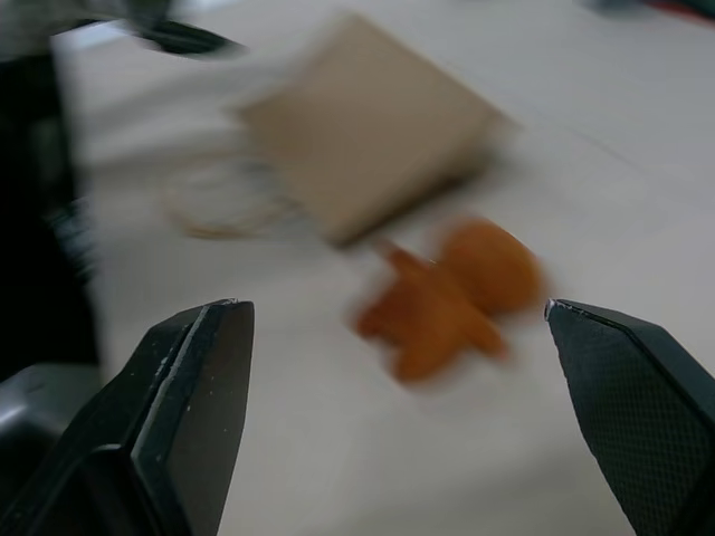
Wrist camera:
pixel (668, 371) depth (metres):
0.064
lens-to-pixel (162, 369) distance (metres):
0.064
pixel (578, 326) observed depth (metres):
0.088
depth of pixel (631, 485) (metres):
0.070
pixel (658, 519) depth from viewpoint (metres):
0.064
